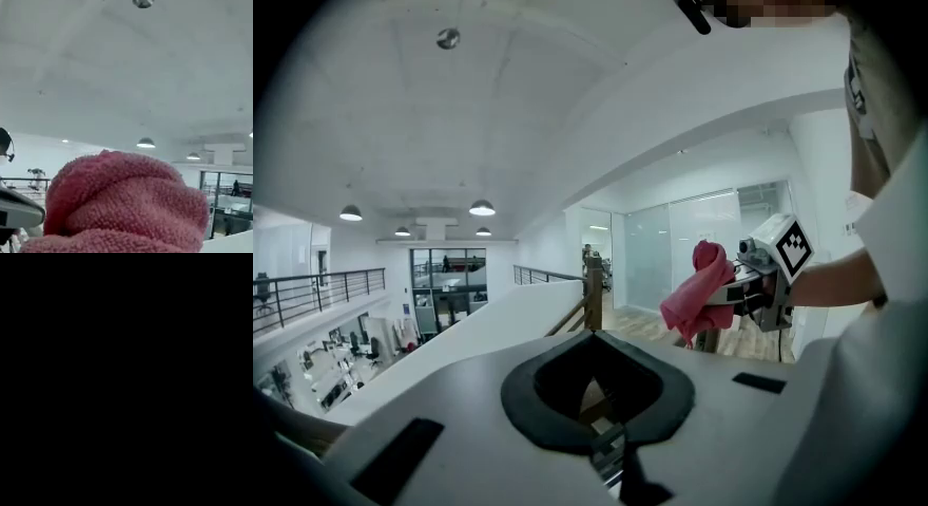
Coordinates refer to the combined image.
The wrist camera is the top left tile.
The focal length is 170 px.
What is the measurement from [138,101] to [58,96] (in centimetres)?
227.3

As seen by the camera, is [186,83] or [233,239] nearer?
[233,239]

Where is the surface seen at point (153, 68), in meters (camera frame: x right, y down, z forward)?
(0.586, -1.305, 4.071)

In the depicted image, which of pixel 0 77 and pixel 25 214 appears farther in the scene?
pixel 0 77

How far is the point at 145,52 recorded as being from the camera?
12.131 feet

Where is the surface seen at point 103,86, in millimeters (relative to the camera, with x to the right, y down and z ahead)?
(-602, -1076, 4927)

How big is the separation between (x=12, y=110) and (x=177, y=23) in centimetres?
448.9

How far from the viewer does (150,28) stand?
10.368 feet

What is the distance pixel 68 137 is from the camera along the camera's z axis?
539.9cm

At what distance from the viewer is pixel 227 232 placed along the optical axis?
248.91 inches

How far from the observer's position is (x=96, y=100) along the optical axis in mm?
5532

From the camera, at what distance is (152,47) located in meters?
3.53

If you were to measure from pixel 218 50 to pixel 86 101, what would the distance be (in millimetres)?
3727

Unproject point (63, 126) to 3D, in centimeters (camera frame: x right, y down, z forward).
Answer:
(-187.4, -3.5, 530.3)

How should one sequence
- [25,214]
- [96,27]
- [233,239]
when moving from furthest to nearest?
[96,27]
[233,239]
[25,214]

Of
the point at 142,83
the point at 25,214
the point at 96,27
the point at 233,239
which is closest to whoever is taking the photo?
the point at 25,214

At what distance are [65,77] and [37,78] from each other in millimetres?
737

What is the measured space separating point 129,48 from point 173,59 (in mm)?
913

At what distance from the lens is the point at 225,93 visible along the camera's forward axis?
411.3 cm

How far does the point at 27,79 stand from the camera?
4.58 metres

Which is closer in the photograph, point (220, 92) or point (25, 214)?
point (25, 214)

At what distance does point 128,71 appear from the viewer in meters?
4.26

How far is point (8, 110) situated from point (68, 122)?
66.89 inches
